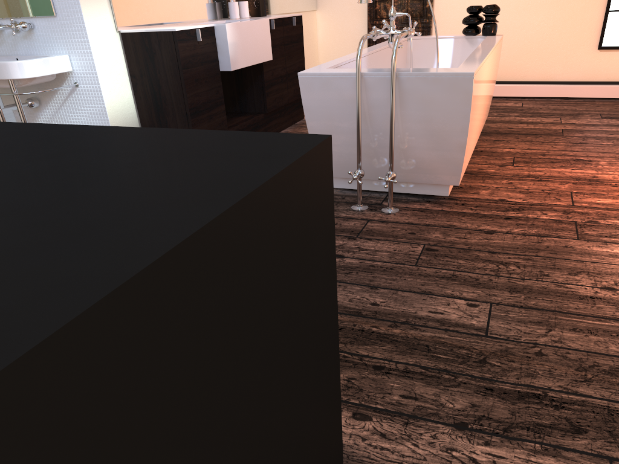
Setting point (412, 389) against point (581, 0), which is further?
point (581, 0)

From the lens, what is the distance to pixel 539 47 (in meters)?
5.14

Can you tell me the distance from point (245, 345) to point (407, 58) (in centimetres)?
401

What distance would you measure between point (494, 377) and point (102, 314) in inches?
51.9

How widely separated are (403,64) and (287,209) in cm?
376

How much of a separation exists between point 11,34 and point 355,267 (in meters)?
2.41

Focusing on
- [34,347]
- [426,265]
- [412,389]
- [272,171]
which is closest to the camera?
[34,347]

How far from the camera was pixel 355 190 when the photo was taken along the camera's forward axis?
2.97 metres

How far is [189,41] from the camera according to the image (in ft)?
9.97

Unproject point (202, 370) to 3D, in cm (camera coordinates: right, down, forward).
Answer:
(-11, 12, 57)

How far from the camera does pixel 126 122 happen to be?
3172 mm

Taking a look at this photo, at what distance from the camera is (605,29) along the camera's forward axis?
192 inches

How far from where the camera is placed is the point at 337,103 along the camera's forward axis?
2560 mm

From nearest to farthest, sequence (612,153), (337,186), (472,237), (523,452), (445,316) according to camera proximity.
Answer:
(523,452), (445,316), (472,237), (337,186), (612,153)

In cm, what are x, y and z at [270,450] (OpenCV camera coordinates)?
(-6, 29, 79)

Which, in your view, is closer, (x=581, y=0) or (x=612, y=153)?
(x=612, y=153)

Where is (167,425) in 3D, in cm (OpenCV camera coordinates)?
(-14, 17, 52)

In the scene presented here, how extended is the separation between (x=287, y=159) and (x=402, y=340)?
1072mm

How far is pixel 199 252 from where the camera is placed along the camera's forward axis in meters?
0.52

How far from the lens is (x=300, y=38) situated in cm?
449

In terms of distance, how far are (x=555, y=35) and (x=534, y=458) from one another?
492cm

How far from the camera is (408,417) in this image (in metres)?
1.38

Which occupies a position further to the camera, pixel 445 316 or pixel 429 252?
pixel 429 252
